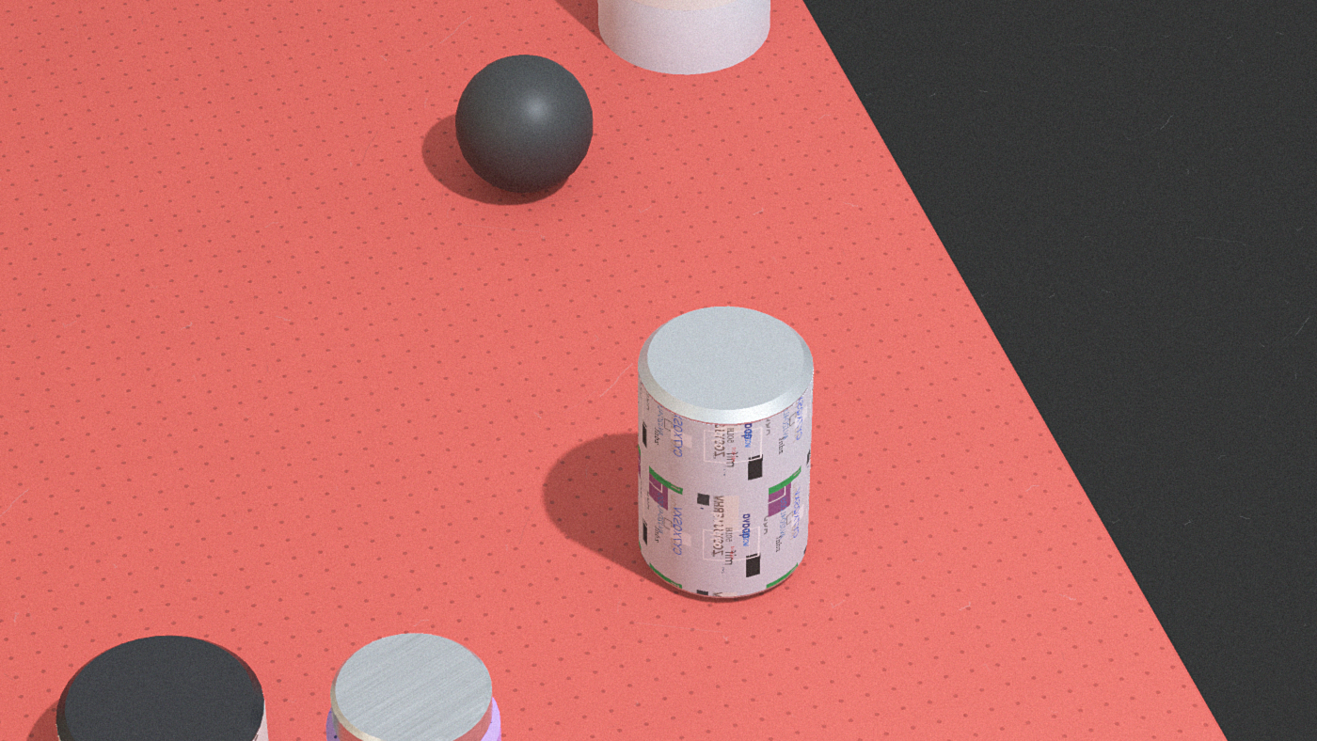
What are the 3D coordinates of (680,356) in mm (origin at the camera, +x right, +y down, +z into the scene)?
(9, -6, 1648)

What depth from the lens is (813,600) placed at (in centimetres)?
169.6

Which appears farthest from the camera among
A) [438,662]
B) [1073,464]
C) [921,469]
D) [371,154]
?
[1073,464]

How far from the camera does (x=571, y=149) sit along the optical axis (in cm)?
187.1

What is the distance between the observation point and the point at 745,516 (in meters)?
1.660

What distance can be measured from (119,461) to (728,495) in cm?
29.4

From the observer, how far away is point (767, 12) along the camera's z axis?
198.7cm

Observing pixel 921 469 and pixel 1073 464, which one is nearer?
pixel 921 469

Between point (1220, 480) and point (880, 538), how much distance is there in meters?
1.449

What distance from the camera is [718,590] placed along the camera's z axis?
168.8 cm

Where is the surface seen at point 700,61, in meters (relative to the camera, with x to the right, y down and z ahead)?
(0.021, -0.155, 1.970)

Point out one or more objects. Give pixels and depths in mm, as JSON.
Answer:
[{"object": "can", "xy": [724, 450], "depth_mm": 1633}]

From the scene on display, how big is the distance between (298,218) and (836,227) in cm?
25.9

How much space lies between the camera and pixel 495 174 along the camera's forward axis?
1874 mm

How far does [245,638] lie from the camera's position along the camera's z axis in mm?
1679

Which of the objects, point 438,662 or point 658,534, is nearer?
point 438,662

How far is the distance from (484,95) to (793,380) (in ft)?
0.982

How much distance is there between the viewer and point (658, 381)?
1.637m
